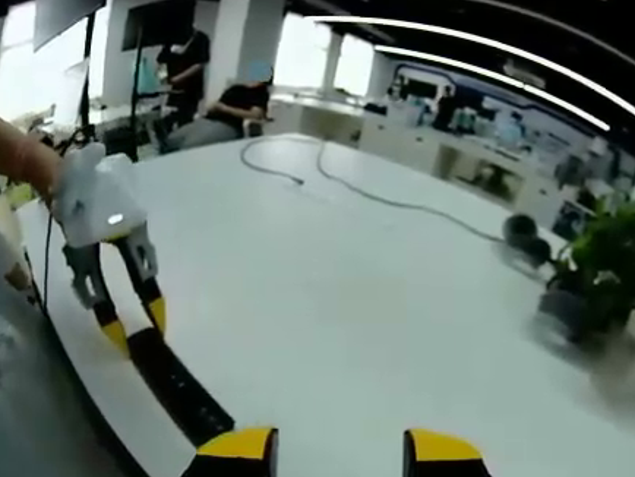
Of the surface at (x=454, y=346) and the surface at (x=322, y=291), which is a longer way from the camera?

surface at (x=322, y=291)

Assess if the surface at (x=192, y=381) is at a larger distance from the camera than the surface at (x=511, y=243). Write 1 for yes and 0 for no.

0

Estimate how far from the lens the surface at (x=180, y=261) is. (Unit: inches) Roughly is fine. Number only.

17

